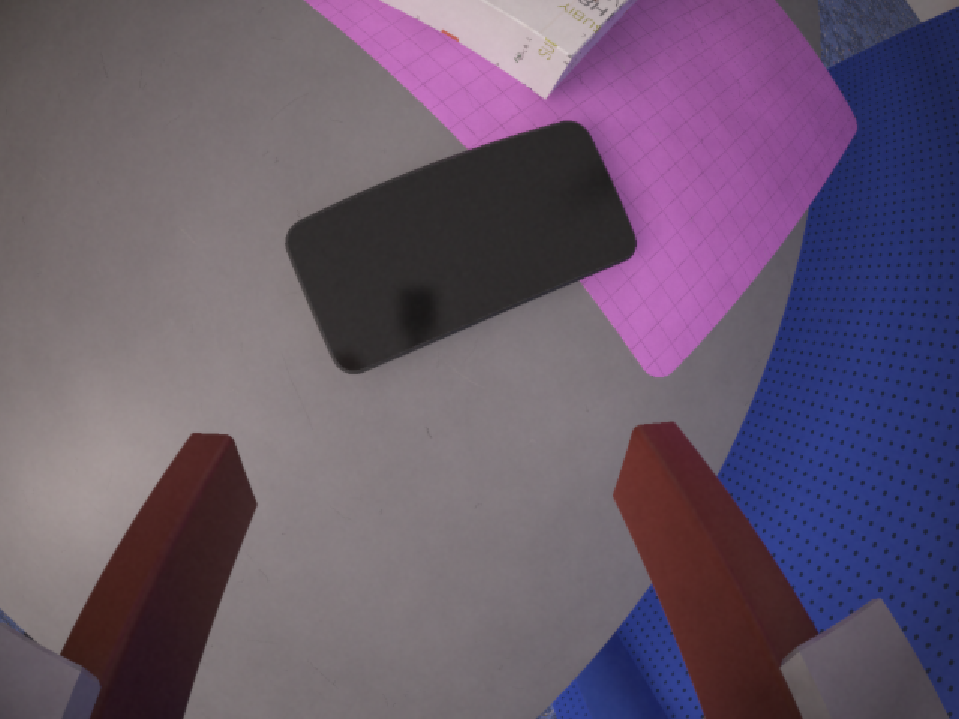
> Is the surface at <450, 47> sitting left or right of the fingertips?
right
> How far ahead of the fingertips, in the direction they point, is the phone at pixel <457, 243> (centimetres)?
about 11.0 cm
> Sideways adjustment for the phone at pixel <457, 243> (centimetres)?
1.2 cm right
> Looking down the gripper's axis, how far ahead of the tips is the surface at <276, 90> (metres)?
about 0.146 m
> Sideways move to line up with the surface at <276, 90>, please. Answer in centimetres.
7.8 cm left
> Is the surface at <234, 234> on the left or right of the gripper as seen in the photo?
left
